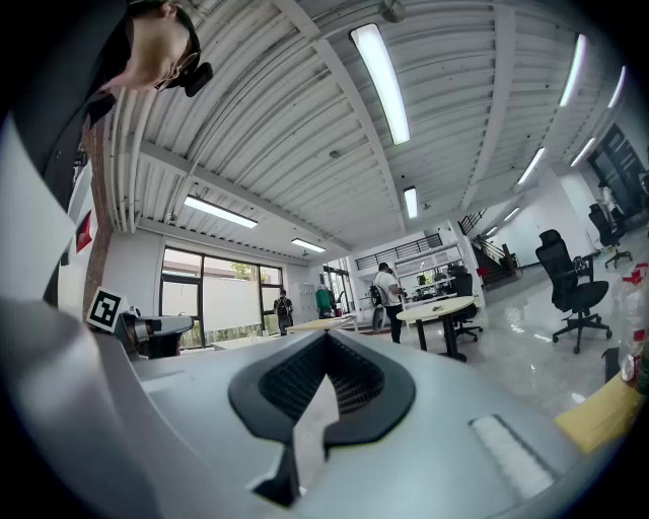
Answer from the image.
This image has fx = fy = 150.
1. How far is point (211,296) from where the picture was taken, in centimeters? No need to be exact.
300cm
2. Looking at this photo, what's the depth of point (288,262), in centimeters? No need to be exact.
511cm
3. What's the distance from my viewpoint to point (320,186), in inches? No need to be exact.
93in
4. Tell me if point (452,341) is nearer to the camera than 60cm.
Nope
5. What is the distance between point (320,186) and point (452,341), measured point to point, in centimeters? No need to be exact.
278cm
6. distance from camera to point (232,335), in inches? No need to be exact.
123in
